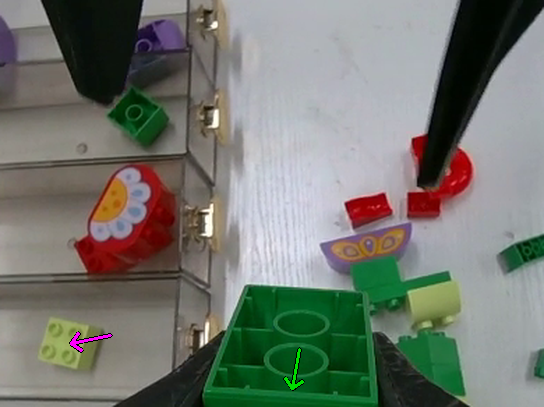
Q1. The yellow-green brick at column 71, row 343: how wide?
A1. around 38 mm

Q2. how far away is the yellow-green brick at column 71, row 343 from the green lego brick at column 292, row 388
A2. around 328 mm

